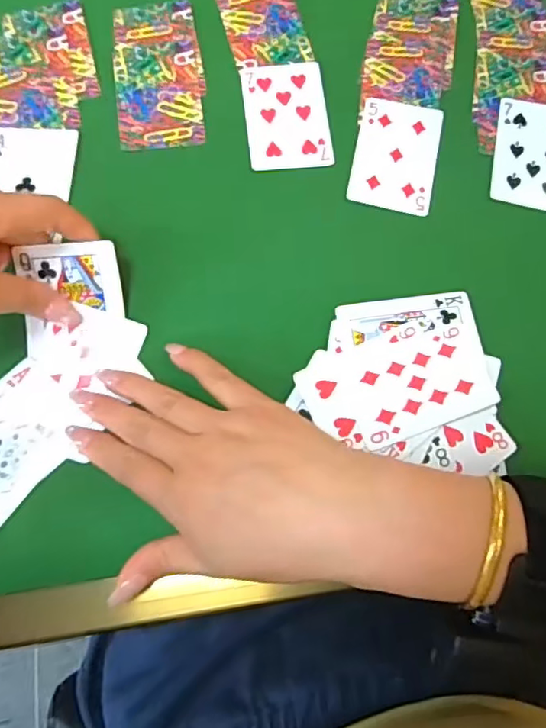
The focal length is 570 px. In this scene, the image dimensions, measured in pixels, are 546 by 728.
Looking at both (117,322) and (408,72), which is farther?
(408,72)

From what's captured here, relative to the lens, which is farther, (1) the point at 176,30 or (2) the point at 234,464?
(1) the point at 176,30

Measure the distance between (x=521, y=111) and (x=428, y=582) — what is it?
33.7 centimetres

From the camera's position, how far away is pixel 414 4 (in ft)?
1.376

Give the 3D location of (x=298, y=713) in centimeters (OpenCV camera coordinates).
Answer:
(1.7, 20.6, 34.3)

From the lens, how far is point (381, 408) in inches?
13.10

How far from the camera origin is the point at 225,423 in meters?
0.306

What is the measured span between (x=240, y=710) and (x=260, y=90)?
414 millimetres

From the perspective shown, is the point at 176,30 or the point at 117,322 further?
the point at 176,30

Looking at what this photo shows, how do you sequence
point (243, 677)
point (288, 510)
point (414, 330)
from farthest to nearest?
point (243, 677) > point (414, 330) > point (288, 510)

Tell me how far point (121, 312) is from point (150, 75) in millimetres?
182

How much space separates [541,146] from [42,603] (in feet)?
1.586

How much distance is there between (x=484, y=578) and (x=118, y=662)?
0.349m

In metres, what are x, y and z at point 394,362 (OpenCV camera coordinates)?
(0.076, -0.001, 0.341)

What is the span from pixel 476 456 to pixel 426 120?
241 mm

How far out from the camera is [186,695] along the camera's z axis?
425 mm

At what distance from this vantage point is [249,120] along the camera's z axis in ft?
1.305

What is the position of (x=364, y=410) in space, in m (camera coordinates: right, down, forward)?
(0.056, 0.027, 0.333)

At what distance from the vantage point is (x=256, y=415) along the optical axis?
0.305m

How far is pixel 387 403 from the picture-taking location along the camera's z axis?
0.333 meters

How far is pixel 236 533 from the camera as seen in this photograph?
0.272 metres

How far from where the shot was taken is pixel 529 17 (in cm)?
41.2

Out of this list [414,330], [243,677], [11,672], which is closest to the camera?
[414,330]
